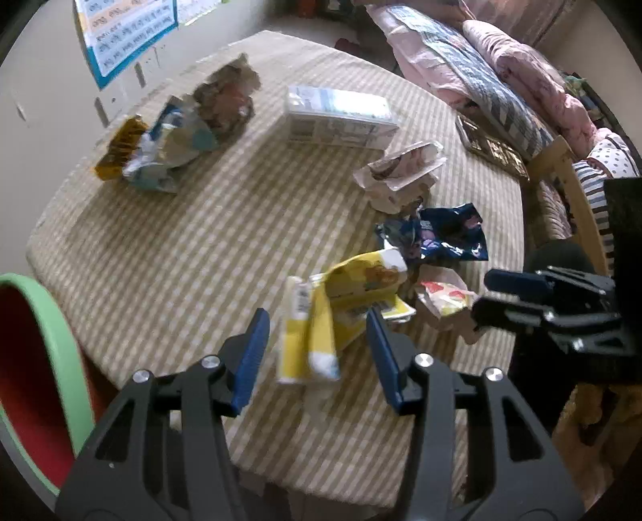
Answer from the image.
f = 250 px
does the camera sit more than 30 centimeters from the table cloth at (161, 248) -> no
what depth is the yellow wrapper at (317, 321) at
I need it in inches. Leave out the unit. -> 4.9
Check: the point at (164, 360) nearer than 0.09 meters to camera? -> no
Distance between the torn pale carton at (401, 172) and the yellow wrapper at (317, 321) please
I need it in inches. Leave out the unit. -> 5.8
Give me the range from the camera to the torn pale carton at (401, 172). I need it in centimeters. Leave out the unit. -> 19.8
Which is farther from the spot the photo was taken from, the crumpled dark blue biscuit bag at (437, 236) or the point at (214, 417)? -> crumpled dark blue biscuit bag at (437, 236)
